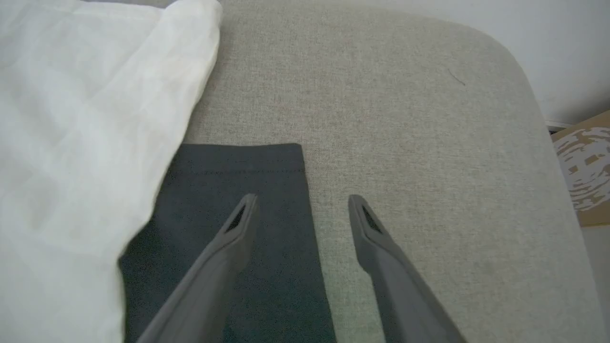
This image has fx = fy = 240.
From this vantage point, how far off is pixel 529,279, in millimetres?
157 millimetres.
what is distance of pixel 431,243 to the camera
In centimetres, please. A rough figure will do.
15 centimetres.
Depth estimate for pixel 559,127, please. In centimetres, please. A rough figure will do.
58 centimetres.
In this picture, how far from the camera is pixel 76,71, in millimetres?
147 millimetres.
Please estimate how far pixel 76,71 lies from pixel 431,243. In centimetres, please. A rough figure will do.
26 centimetres.
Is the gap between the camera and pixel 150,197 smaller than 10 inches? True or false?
True.
